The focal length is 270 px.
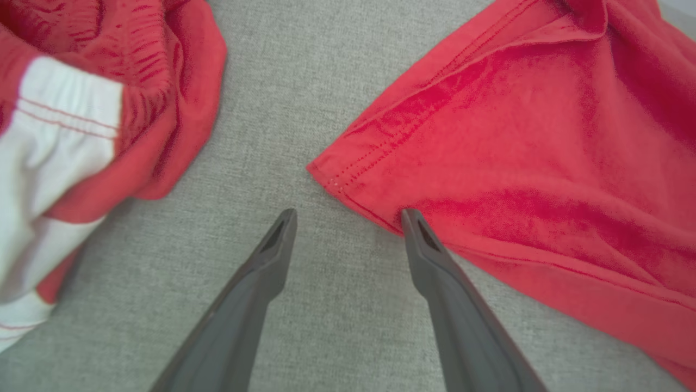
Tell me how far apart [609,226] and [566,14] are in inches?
5.09

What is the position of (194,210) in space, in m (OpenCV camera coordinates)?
(-0.059, 0.009, 0.103)

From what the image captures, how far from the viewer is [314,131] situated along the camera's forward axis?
11.3cm

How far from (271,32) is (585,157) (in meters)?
0.160

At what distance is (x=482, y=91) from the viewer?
12.5 cm

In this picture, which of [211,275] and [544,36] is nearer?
[211,275]

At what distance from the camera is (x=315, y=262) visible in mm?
102

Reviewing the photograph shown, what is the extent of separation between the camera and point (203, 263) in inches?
3.92

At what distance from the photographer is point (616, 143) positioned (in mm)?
122

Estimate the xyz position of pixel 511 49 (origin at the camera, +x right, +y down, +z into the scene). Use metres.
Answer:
(0.082, -0.069, 0.128)

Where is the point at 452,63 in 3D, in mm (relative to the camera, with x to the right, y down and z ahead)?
(52, -61, 127)

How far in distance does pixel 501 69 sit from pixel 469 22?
3.1 centimetres

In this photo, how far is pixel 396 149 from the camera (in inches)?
4.46

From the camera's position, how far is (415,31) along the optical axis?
13.1cm

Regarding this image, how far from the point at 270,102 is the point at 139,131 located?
49 mm

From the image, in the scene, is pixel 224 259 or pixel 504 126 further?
pixel 504 126

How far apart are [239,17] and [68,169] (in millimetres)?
97

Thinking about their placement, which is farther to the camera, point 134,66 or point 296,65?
point 296,65

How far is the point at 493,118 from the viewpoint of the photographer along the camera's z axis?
12.3 cm

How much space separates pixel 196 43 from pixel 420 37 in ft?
0.334

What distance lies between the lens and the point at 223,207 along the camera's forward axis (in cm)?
10.4
